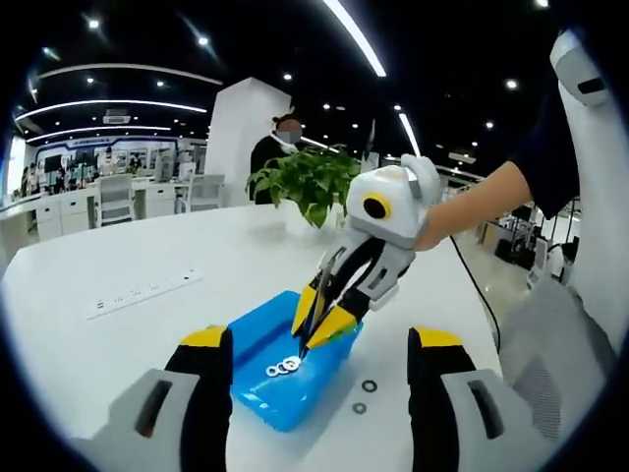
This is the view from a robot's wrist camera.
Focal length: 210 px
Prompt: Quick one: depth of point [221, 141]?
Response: about 115.7 in

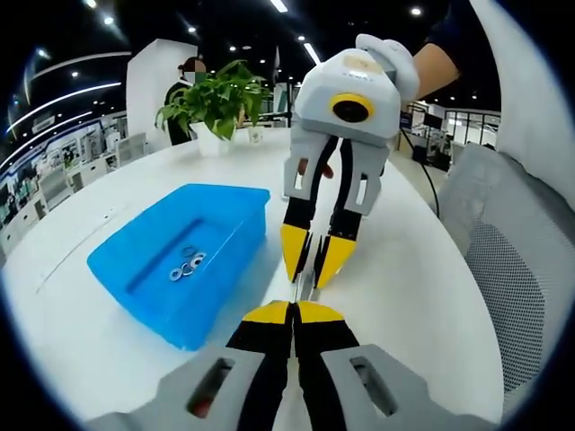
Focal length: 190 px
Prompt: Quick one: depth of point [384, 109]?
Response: about 3.6 in

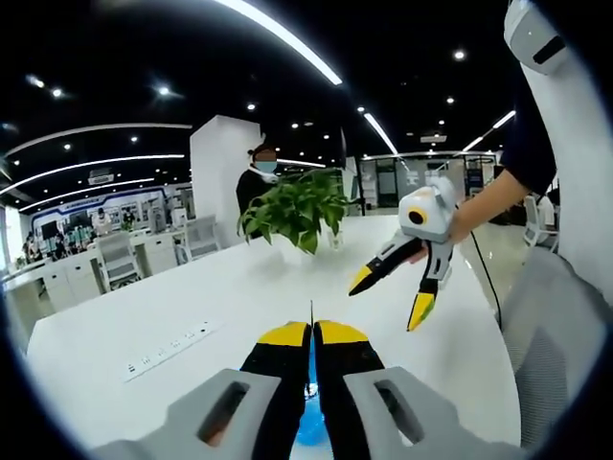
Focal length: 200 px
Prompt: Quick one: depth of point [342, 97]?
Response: about 126.6 in

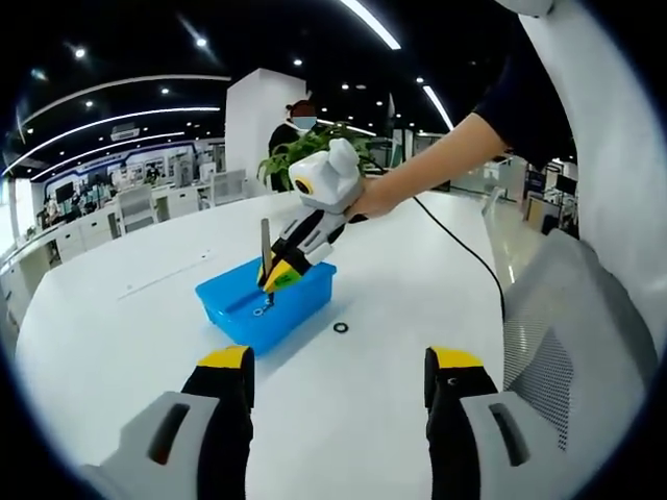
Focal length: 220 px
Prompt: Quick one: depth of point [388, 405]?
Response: about 6.4 in

